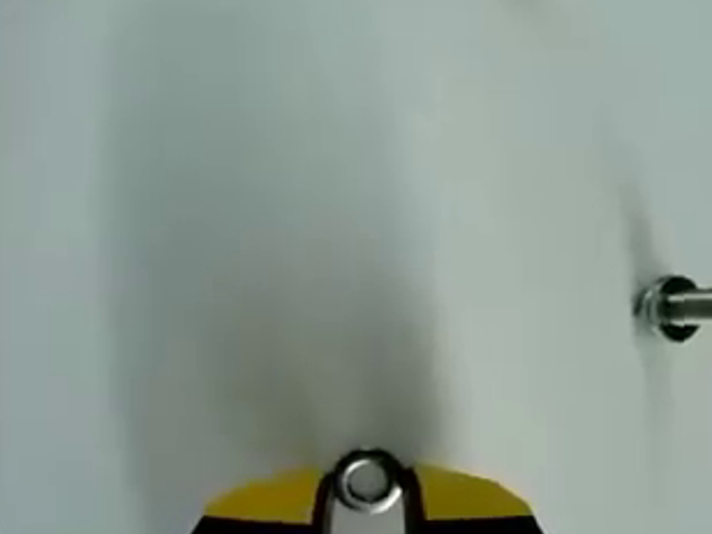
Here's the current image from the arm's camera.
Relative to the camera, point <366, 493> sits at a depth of 12.2 centimetres.
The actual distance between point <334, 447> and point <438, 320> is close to 4.4 centimetres.
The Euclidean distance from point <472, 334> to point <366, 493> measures 5.2 centimetres.
